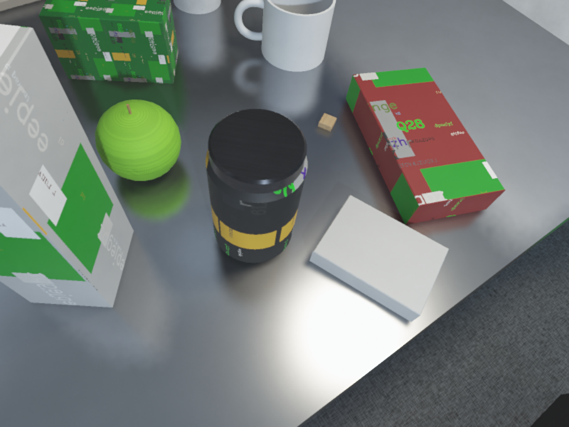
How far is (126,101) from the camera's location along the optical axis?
361 millimetres

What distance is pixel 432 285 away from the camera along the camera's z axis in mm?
343

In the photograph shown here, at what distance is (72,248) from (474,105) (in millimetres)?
497

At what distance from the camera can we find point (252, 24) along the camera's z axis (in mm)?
555

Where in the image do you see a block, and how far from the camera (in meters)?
(327,122), 0.455 meters

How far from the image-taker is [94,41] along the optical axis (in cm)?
42.2

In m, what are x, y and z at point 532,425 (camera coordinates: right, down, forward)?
(0.594, 0.507, 0.919)

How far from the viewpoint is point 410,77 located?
46.7cm

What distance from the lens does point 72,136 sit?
0.237m

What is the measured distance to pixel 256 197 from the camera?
0.267 meters

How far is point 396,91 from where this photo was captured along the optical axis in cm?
45.0

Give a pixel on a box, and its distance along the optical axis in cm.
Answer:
[380,257], 35.3 cm

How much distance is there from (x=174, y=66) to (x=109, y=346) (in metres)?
0.338

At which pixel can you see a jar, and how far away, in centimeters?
(255, 182), 25.4 centimeters

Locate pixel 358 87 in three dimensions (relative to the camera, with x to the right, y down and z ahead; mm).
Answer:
(87, -149, 452)

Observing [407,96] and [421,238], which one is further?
[407,96]

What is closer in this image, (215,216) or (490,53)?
(215,216)

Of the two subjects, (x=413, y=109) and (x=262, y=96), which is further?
(x=262, y=96)

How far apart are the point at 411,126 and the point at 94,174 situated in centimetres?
32.0

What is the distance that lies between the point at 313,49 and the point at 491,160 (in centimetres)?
25.9
